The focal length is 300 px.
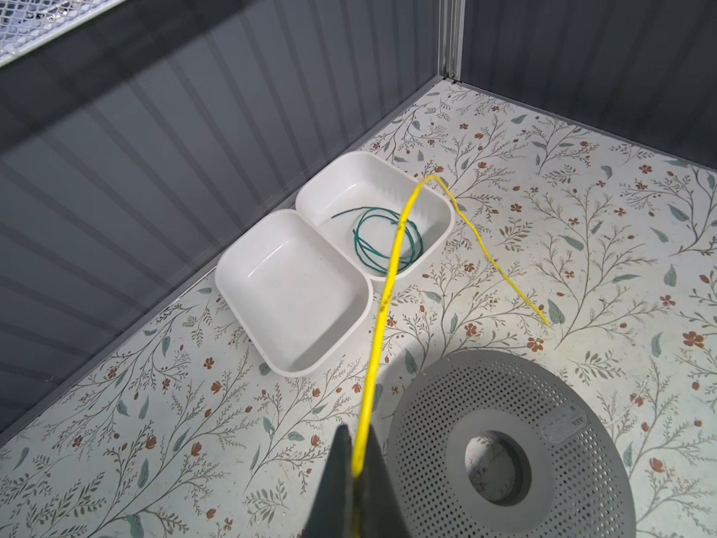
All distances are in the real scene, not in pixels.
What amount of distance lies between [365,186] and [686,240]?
18.12 inches

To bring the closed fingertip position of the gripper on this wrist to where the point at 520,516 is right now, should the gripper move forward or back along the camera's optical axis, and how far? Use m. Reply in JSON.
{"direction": "forward", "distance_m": 0.161}

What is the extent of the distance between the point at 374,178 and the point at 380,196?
32mm

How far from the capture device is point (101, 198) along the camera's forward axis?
417mm

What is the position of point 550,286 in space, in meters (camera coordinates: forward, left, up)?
(0.412, -0.258, -0.022)

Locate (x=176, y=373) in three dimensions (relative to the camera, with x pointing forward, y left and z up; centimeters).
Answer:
(45.9, 28.0, -15.0)

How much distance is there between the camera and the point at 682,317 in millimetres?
362

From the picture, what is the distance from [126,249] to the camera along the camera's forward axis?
0.475 m

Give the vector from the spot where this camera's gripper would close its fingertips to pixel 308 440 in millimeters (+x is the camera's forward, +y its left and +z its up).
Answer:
(283, 60, -150)

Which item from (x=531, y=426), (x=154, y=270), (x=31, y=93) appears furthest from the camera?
(x=154, y=270)

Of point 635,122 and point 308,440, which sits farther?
point 635,122

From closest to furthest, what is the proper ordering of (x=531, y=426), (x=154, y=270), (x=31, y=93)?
(x=531, y=426) < (x=31, y=93) < (x=154, y=270)

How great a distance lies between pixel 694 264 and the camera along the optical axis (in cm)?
38.9

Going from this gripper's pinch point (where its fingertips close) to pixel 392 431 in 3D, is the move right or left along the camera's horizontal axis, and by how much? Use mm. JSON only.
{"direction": "right", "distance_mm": 36}

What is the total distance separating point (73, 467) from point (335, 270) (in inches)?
17.85

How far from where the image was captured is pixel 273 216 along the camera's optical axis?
489 millimetres

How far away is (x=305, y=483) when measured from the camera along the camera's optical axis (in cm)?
35.5

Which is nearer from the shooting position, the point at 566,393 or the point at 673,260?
the point at 566,393

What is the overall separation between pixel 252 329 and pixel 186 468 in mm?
185

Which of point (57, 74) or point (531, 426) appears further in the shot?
point (57, 74)

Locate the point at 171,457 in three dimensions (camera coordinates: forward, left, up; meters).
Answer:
(0.399, 0.251, -0.236)

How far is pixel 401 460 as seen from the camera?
290 mm

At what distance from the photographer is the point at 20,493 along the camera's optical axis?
415 mm

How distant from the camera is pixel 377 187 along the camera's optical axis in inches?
21.72

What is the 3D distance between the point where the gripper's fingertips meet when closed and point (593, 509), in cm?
27.9

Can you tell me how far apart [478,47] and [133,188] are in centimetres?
71.4

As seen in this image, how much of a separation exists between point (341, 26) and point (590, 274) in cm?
53.1
